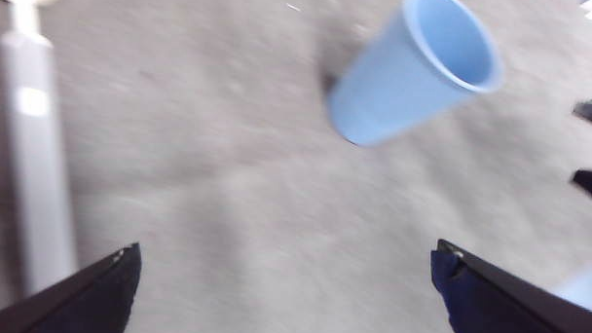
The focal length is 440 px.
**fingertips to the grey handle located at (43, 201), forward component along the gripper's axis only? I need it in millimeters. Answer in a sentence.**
Along the tool axis, the grey handle located at (43, 201) sits beyond the tool tip by 89 millimeters.

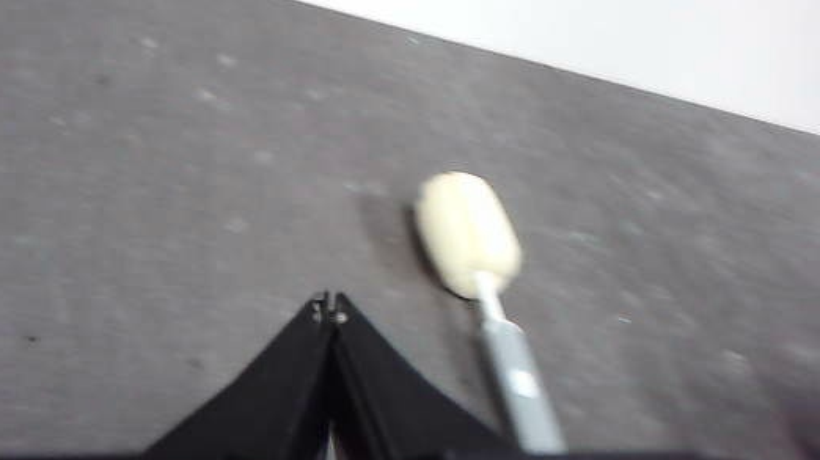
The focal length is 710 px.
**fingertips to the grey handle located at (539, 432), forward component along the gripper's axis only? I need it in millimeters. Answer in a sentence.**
Along the tool axis, the grey handle located at (539, 432) sits beyond the tool tip by 160 millimeters.

